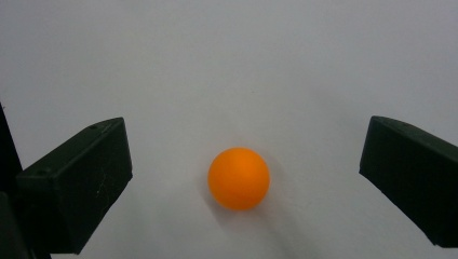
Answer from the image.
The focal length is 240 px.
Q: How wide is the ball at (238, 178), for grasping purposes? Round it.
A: approximately 4 centimeters
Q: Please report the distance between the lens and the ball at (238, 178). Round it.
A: approximately 14 centimeters
